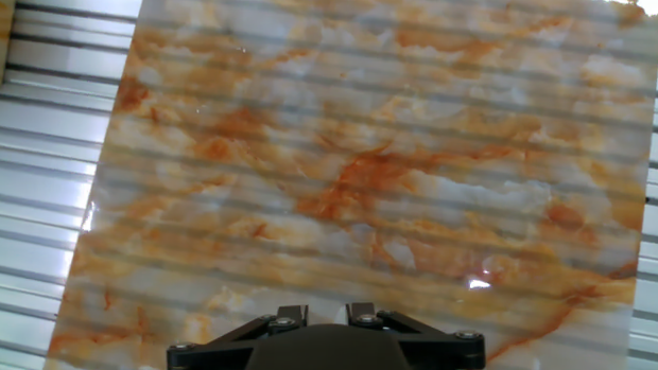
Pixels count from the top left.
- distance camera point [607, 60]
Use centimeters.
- Approximately 54 cm.
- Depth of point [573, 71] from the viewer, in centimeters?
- Approximately 54 cm.
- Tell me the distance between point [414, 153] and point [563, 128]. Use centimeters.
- Approximately 17 cm.
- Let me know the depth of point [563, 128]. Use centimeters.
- Approximately 54 cm.
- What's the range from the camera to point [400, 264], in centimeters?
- Approximately 52 cm.
